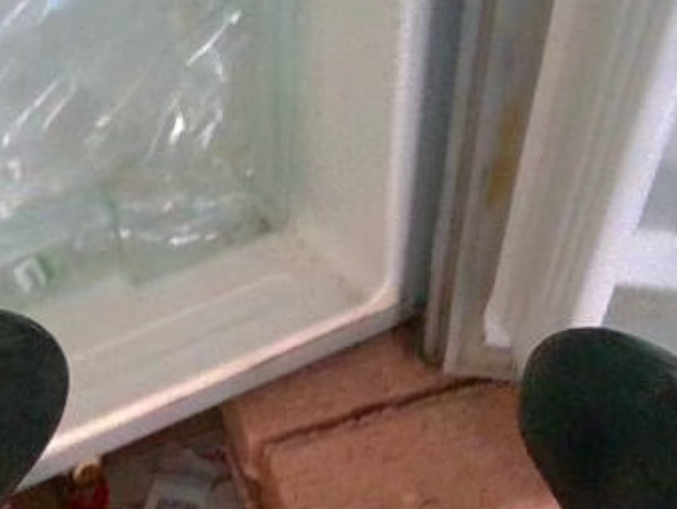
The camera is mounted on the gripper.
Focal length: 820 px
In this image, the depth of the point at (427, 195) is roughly 18.7 inches.
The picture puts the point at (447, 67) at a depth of 16.4 inches.
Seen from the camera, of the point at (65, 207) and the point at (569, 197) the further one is the point at (65, 207).
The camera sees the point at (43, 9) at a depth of 15.3 inches.
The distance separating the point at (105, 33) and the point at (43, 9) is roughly 1.4 inches.
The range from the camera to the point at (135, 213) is 19.8 inches.
